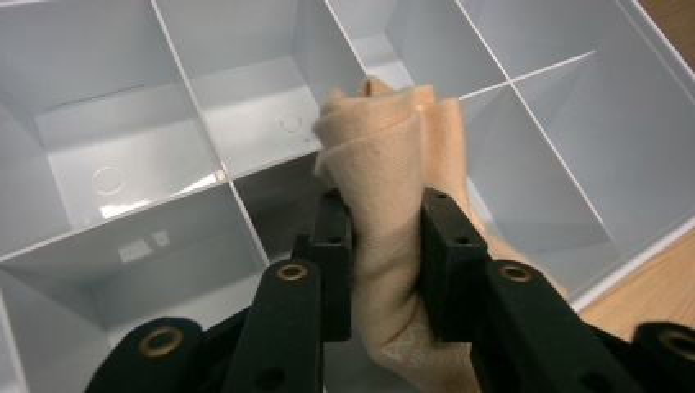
Between the rolled beige cloth at (390,176) and point (104,45), how far is it (cm)?
roughly 12.8 centimetres
Of point (58,302) and the rolled beige cloth at (390,176), which sits deeper in the scene?
point (58,302)
What depth would a depth sensor at the camera report for point (45,249) (cm)?
roughly 9.3 centimetres
At what distance from the camera does point (294,284) appear (cm)?
roughly 6.6 centimetres
